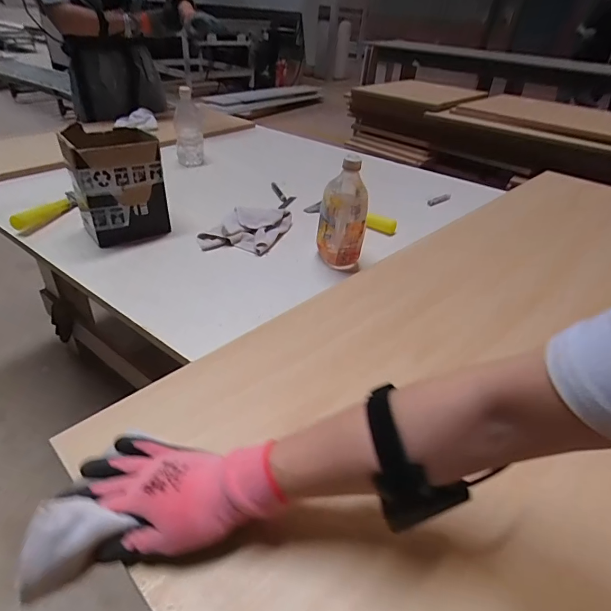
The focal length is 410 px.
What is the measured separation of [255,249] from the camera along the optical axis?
2.600 feet

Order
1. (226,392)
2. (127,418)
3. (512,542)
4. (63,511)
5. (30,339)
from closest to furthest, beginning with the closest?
(63,511) → (512,542) → (127,418) → (226,392) → (30,339)

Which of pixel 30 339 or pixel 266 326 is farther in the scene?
pixel 30 339

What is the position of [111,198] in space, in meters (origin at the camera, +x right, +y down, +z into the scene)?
(-0.353, -0.195, 0.747)

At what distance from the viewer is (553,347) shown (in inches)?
9.29

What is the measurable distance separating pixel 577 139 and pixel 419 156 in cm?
70.7

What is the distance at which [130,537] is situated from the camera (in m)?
0.319

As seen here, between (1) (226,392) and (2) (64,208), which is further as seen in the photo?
(2) (64,208)

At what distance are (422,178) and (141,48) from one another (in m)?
1.087

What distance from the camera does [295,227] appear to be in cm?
88.9

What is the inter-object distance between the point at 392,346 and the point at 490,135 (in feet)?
5.992

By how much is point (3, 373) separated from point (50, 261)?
101.9 cm

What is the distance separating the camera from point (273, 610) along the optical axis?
30.5cm

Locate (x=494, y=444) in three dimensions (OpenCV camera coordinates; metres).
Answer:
(0.122, 0.090, 0.267)

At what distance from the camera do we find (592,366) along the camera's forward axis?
0.720 feet

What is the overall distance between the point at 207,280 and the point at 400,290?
0.356m

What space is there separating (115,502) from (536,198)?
1.147 m

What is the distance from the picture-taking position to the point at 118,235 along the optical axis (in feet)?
2.579

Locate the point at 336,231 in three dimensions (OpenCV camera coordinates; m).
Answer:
(0.053, -0.128, 0.717)

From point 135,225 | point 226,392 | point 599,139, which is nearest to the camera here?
point 226,392

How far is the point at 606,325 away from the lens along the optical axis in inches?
8.88

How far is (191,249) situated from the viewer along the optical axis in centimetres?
79.3
